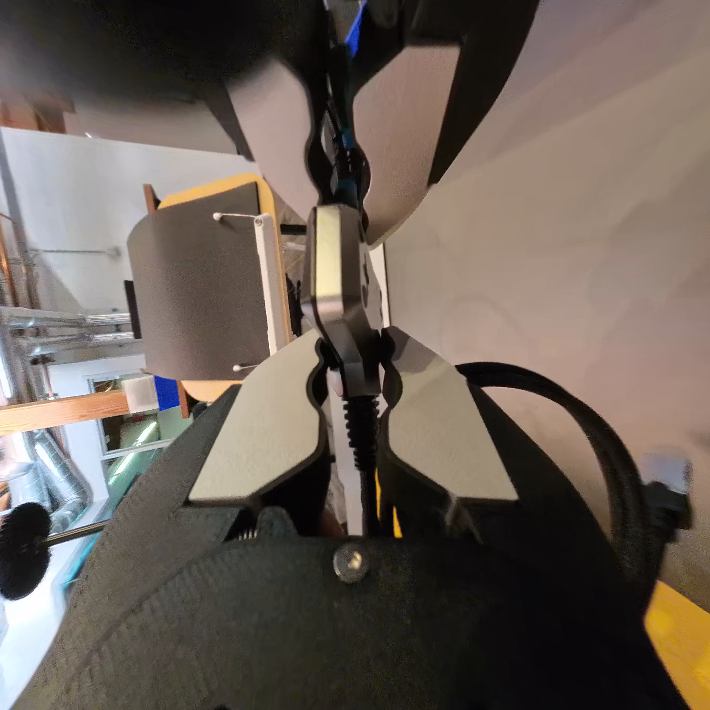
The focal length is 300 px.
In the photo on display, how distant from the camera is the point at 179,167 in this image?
13.333 feet

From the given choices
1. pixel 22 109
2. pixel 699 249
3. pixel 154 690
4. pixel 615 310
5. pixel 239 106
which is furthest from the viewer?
pixel 22 109

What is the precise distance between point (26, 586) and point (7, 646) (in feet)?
6.153

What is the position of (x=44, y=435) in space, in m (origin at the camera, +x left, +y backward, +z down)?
(2.984, -2.866, 0.770)

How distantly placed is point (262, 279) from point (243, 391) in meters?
0.377

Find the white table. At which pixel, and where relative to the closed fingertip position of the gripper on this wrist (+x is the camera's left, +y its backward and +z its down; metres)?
(557, 230), offset (-0.154, -0.084, -0.084)

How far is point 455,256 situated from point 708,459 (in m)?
0.246

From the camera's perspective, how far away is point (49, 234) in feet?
11.767

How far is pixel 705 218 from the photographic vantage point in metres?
0.158

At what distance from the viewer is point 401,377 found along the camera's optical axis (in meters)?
0.096

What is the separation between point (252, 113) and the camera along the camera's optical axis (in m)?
0.095

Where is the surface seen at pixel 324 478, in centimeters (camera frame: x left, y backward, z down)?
(0.8, -7.6, 3.1)

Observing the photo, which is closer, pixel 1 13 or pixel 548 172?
pixel 1 13

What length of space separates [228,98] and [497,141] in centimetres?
25.9

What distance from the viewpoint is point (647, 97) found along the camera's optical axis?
17.2 centimetres

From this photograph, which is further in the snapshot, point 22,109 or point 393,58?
point 22,109

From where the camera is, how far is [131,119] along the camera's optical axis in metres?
4.128

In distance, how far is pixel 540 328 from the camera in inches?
9.80

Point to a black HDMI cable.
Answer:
[599, 453]
